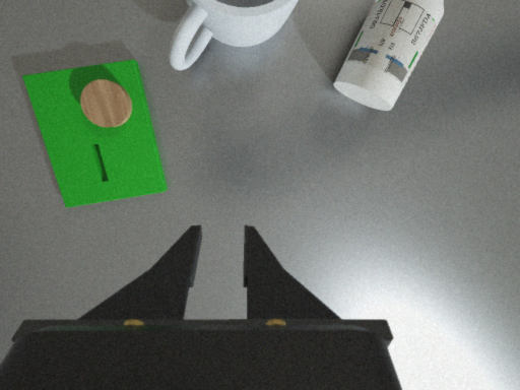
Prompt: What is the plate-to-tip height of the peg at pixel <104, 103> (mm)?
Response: 9mm.

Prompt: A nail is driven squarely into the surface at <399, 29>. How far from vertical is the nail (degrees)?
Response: 15 deg.

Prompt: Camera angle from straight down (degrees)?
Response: 15 deg.

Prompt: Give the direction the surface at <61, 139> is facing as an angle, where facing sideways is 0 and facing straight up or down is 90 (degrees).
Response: 90 deg.

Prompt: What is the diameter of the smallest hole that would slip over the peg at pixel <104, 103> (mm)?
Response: 34mm.

